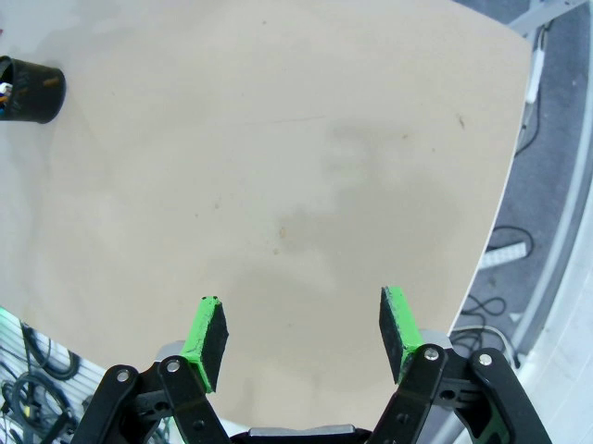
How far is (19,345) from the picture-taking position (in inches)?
23.38

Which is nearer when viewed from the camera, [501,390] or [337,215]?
[501,390]

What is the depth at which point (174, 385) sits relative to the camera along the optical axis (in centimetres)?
8.5

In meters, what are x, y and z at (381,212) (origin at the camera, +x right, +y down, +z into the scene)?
(0.088, -0.017, 0.342)

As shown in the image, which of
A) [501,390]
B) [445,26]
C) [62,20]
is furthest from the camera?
[62,20]

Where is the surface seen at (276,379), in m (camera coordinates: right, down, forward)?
(-0.026, 0.190, 0.391)

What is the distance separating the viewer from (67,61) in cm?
33.3

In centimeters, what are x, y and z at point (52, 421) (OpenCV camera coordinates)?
(-65.5, 51.6, 61.3)

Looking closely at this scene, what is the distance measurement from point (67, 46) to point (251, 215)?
35.1 cm

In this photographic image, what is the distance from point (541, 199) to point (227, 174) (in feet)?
4.60

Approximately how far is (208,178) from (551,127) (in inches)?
57.38

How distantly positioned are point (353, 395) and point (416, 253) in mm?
199

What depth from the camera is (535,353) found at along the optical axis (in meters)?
1.24

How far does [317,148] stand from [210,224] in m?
0.14

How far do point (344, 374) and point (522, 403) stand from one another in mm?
342

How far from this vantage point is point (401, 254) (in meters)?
0.35

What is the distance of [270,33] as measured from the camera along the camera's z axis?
31.4cm

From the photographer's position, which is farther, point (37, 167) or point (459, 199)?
point (37, 167)

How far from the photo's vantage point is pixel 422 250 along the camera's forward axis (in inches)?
13.63

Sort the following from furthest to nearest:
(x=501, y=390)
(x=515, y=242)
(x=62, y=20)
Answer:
(x=515, y=242) → (x=62, y=20) → (x=501, y=390)

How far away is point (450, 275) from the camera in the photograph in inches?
13.74

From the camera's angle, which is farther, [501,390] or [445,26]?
[445,26]

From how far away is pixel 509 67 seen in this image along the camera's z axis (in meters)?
0.30
